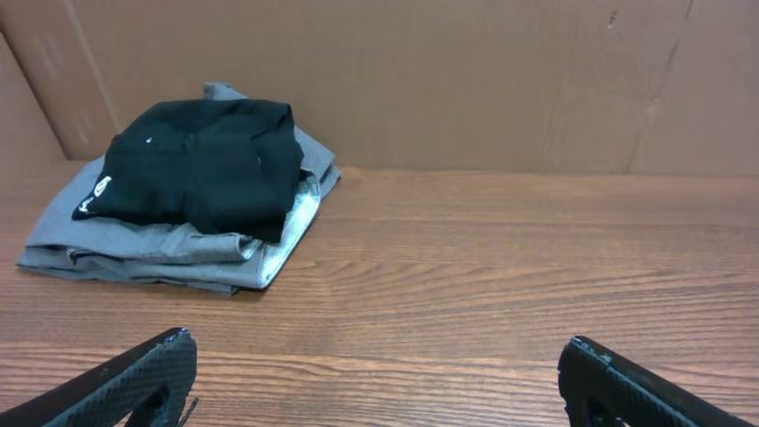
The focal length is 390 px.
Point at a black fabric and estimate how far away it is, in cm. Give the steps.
Location: (202, 170)
Opposite edges: (107, 152), (299, 174)
Apparent size = sqrt((299 - 107)^2 + (174 - 152)^2) = 193 px
Actual size: about 20.3 cm
Depth = focal length * actual size / apparent size = 390 * 20.3 / 193 = 41.0 cm
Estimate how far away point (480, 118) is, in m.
0.57
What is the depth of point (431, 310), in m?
0.34
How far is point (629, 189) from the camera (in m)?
0.56
